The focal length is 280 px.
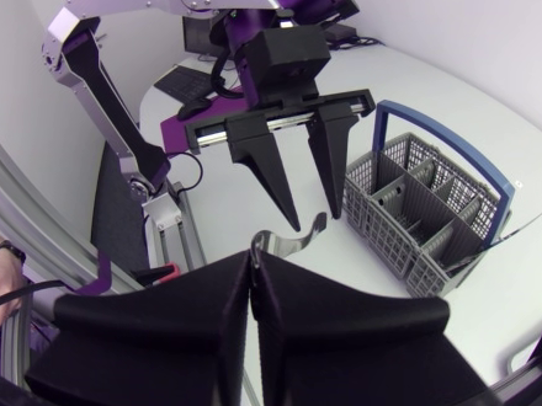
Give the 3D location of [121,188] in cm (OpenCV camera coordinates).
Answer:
(-120.1, -9.9, 202.7)

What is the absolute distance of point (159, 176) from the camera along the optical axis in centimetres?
44.7

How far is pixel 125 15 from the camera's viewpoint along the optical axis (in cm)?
191.9

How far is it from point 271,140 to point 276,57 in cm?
6.4

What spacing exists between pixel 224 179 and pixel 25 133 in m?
1.615

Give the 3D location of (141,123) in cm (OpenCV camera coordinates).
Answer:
(-48.7, -29.4, 94.1)

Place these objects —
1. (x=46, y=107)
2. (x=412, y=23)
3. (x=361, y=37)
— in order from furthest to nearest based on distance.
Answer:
(x=46, y=107), (x=361, y=37), (x=412, y=23)

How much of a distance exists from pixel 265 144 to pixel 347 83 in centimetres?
70.9

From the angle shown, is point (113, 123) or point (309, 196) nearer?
point (113, 123)

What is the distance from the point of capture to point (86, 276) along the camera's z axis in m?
0.176

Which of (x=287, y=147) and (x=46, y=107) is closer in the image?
(x=287, y=147)

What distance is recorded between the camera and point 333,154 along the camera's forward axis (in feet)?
0.680

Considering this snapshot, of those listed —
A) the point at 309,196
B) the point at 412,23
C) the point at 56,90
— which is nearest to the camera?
the point at 309,196

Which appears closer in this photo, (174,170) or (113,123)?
(113,123)

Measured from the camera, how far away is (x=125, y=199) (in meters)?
1.922

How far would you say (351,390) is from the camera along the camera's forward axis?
3.2 cm

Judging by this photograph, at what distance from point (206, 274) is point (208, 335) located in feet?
0.121

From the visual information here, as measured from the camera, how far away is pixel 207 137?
20.8 centimetres

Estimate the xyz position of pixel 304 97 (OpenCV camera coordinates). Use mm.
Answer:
(26, -80, 201)

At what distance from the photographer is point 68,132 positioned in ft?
5.994

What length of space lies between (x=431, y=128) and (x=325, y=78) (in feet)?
2.139

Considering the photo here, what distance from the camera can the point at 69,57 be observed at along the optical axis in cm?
27.7

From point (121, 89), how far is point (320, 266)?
2.812 metres
